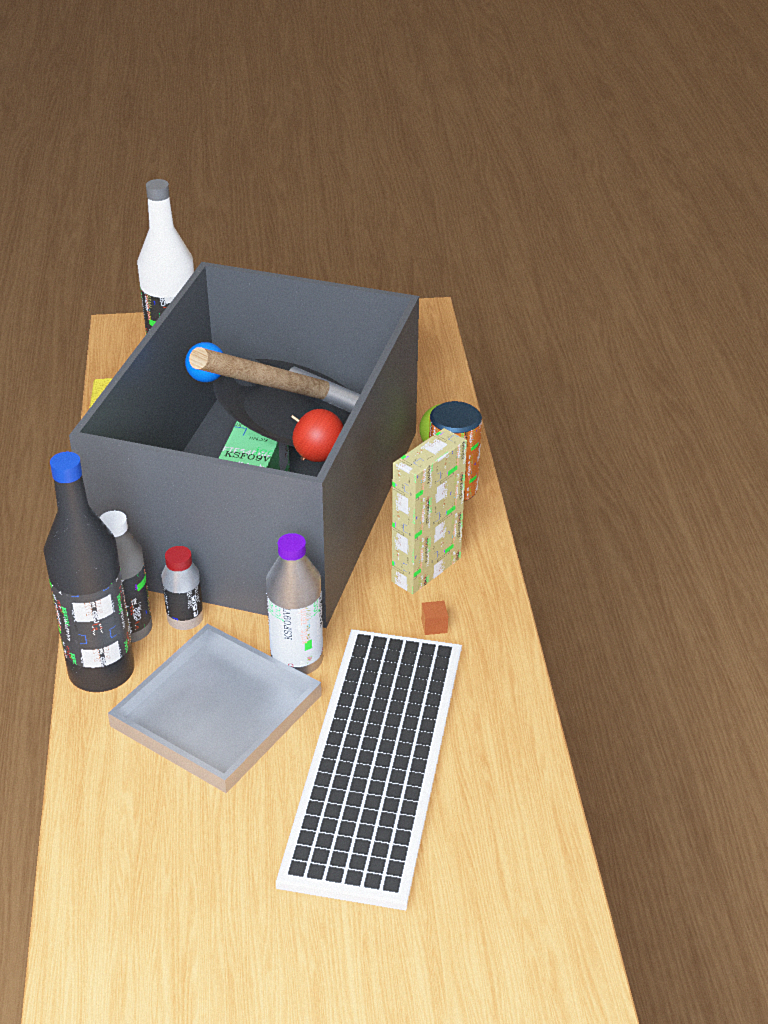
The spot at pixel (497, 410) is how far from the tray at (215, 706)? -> 1.73 m
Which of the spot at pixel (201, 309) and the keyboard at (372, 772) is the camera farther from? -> the spot at pixel (201, 309)
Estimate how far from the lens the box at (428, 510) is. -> 1.68 m
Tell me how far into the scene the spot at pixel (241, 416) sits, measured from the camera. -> 1.80 m
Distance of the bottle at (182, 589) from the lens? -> 1.66 m
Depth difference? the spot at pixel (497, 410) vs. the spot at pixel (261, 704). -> 1.61 m
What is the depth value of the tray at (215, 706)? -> 1.60 m
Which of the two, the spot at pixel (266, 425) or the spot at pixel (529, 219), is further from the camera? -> the spot at pixel (529, 219)
